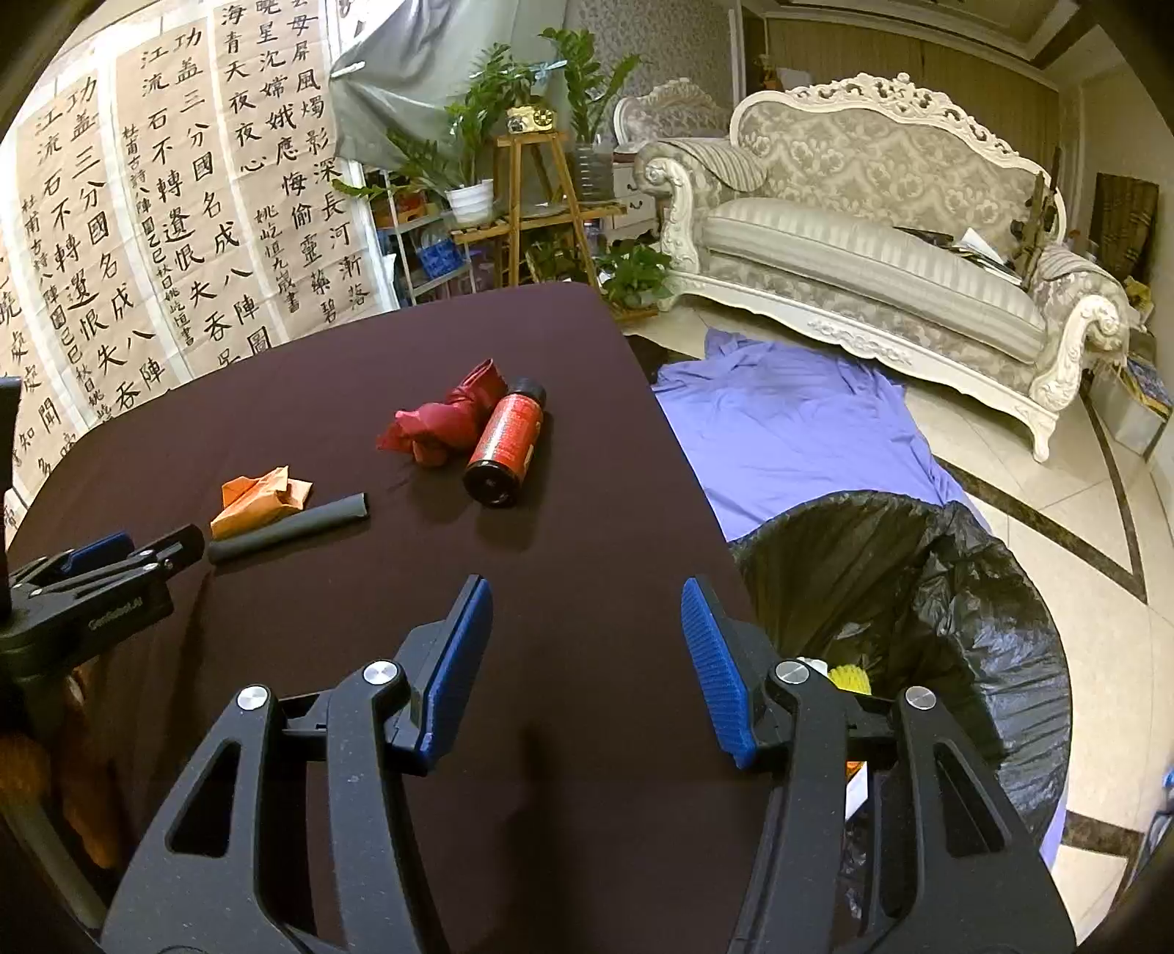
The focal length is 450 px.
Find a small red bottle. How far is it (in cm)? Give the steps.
Pixel: (499, 465)
Edge pixels: (482, 433), (533, 451)
Span in the image = √((533 − 482)² + (451 − 433)²) = 54 px
Physical span ≈ 2.3 cm
Distance from the camera = focal length × physical span ÷ span in the image = 450 × 2.3 ÷ 54 = 19.2 cm
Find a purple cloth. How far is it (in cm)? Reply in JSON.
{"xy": [776, 425], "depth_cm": 115.3}
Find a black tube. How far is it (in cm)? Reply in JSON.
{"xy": [332, 514], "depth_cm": 18.0}
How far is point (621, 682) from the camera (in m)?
0.128
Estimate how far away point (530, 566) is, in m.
0.163
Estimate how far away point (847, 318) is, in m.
1.257
